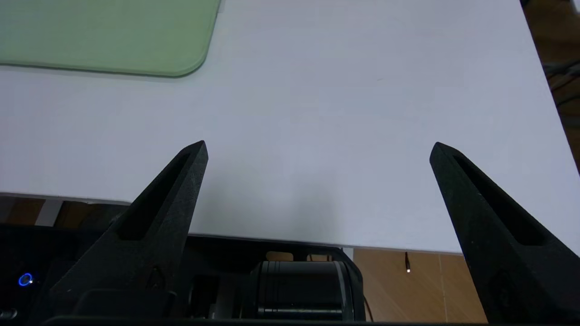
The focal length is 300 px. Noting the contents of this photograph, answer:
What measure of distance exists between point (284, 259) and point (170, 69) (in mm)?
241

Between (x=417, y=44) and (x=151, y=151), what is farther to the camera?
(x=417, y=44)

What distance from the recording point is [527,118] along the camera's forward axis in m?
0.320

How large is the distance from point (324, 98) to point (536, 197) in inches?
9.09

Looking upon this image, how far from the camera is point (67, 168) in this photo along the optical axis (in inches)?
11.14

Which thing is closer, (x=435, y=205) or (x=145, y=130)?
(x=435, y=205)

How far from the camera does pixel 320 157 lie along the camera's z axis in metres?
0.294

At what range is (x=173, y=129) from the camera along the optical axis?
302 millimetres

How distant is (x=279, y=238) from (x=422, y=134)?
0.599 ft

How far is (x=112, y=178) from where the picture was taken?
0.919 ft

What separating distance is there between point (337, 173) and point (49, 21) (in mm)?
387

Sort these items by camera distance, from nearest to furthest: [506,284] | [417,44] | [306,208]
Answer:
[506,284] → [306,208] → [417,44]

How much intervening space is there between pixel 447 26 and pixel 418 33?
0.141 ft

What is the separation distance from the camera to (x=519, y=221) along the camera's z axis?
79 millimetres

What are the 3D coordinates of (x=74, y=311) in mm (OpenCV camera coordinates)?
(-41, 27, 55)

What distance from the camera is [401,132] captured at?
308 millimetres

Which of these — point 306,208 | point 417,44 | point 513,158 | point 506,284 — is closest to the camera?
point 506,284

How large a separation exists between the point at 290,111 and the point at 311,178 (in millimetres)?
79

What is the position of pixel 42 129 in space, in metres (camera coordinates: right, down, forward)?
(-0.256, -0.037, 0.298)

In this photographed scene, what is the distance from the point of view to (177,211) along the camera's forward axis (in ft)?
0.294

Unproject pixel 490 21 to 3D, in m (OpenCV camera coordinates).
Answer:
(0.258, -0.187, 0.378)

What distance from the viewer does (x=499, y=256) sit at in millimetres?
75
